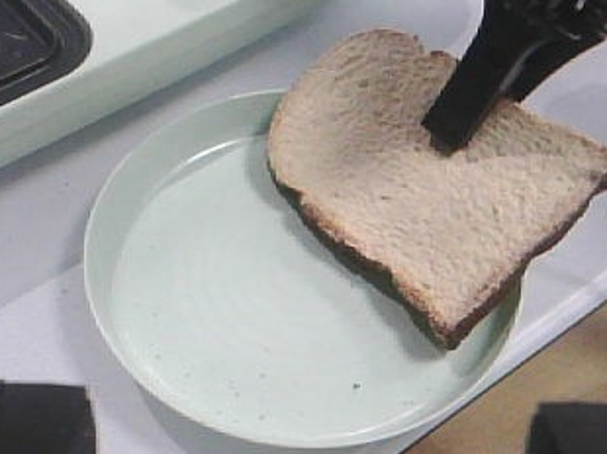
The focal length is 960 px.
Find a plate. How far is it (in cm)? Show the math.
Pixel: (230, 312)
Edges: (121, 163), (424, 423)
Apparent span = sqrt((424 - 121)**2 + (423 - 163)**2) = 399 px
Real span ~ 17.2 cm
Distance = focal length * real span / apparent span = 960 * 17.2 / 399 = 41.4 cm
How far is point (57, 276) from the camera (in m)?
0.41
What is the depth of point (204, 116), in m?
0.45
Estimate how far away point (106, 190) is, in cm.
41.1
